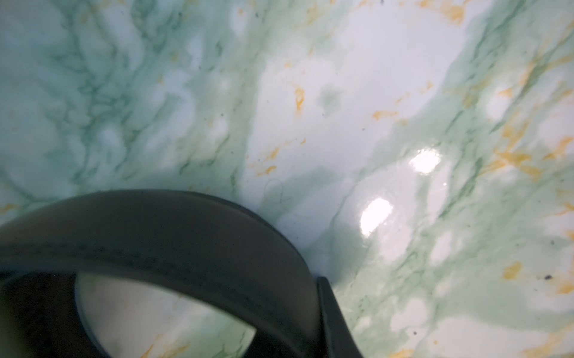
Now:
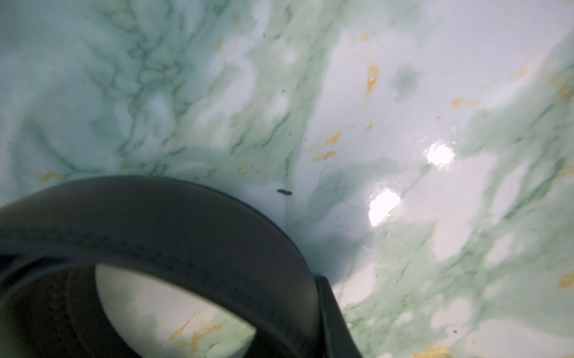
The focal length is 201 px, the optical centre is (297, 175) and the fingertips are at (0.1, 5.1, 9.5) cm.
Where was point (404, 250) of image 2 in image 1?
[352, 255]
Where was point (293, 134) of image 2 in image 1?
[235, 152]
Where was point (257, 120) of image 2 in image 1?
[201, 142]
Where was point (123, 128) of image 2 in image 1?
[77, 157]
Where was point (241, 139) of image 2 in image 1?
[188, 160]
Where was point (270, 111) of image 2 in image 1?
[212, 133]
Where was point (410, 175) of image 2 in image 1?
[347, 183]
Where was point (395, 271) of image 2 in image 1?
[348, 276]
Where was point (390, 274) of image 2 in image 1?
[344, 280]
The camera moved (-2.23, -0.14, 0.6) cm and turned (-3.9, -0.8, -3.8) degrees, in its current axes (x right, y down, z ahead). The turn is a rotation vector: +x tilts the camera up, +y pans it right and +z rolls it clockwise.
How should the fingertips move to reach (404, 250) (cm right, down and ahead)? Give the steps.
Match in image 1: (352, 255)
Lens distortion: small
Without the rotation = (352, 255) rotated by (3.9, 0.8, 3.8) degrees = (349, 243)
Disparity in x = 349 − 404 = -55 px
Pixels from centre = 349 − 297 = 52 px
Depth = (focal length × move right − pixels from centre × move ahead) ÷ disparity = (201 × (-2.23) − 52 × 0.6) ÷ (-55) = (-448.23 − 31.2) ÷ (-55) = -479.43 ÷ (-55) = 8.7 cm
Right of the camera ≈ 4.6 cm
Down from the camera ≈ 3.1 cm
From the fingertips = (right, down, depth) − fingertips = (4.6, 3.1, 8.7) − (0.1, 5.1, 9.5) = (4.5, -2.0, -0.8) cm
Between the fingers? no
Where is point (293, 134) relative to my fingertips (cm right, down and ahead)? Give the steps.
Match in image 1: (235, 152)
Lens distortion: small
Without the rotation = (235, 152) rotated by (3.9, 0.8, 3.8) degrees = (240, 134)
Disparity in x = 240 − 293 = -53 px
Pixels from centre = 240 − 297 = -57 px
Depth = (focal length × move right − pixels from centre × move ahead) ÷ disparity = (201 × (-2.23) − (-57) × 0.6) ÷ (-53) = (-448.23 − (-34.2)) ÷ (-53) = -414.03 ÷ (-53) = 7.8 cm
Right of the camera = (x − centre x) × depth ÷ focal length = (293 − 297) × 7.8 ÷ 201 = -0.2 cm
Down from the camera = (y − centre y) × depth ÷ focal length = (134 − 175) × 7.8 ÷ 201 = -1.6 cm
From the fingertips = (right, down, depth) − fingertips = (-0.2, -1.6, 7.8) − (0.1, 5.1, 9.5) = (-0.3, -6.7, -1.7) cm
Between the fingers? no
